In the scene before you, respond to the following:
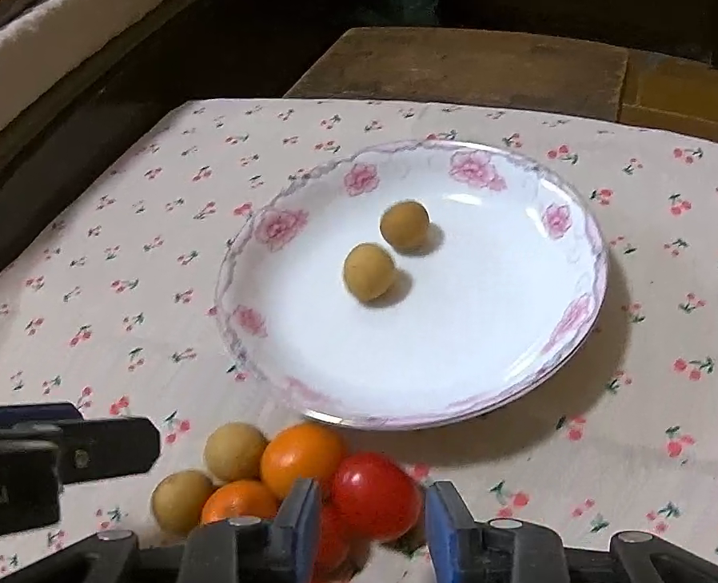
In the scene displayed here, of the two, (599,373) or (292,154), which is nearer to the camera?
(599,373)

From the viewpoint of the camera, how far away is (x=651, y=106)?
33.15 inches

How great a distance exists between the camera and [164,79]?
0.522 m

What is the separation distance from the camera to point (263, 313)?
30.1cm

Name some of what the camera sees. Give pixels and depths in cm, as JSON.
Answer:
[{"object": "floral plate", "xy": [574, 313], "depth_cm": 25.1}]

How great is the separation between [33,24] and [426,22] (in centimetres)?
78.7

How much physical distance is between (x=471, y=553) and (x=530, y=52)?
0.489 metres

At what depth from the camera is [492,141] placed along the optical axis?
37.9cm

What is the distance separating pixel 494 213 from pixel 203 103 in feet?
1.041

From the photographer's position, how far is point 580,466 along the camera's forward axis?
0.752 ft

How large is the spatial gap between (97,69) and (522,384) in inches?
17.65

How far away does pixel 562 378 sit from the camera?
259 mm

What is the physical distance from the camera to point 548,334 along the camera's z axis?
0.259m

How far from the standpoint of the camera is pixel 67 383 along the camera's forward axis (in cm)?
31.8

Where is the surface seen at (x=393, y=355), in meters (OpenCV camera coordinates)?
(0.016, 0.030, 0.282)

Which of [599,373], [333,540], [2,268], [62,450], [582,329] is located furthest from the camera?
[2,268]

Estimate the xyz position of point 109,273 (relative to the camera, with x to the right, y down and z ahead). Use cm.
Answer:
(-16.6, -1.5, 37.4)

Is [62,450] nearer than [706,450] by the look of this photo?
Yes
